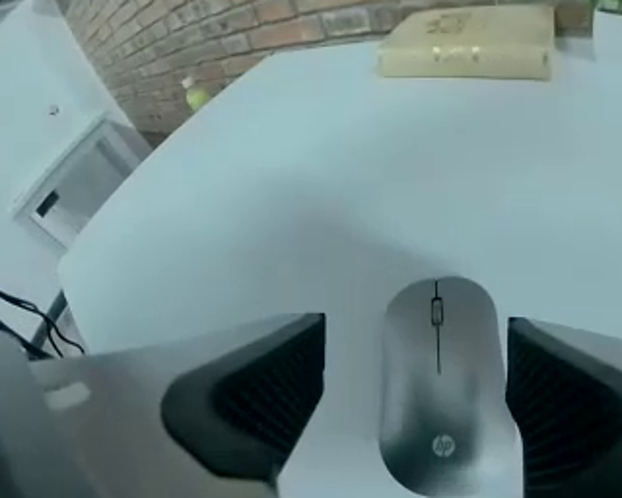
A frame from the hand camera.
### What's the depth of the white table seen at (440, 148) in this frame? Give it in inches.
9.2 inches

### What's the depth of the surface at (329, 104) in this frame? Give it in inches.
14.3 inches

### What's the depth of the surface at (276, 160) in this frame? Give it in inches.
13.2 inches

### What's the depth of the surface at (162, 12) in this frame? Give it in inches.
28.9 inches

### What's the depth of the surface at (325, 12) in this frame? Give it in inches.
17.9 inches

### What's the depth of the surface at (370, 216) in this frame? Give it in inches.
9.1 inches

### So how far away from us is the surface at (325, 207) in this picture? Give it in inches.
10.3 inches

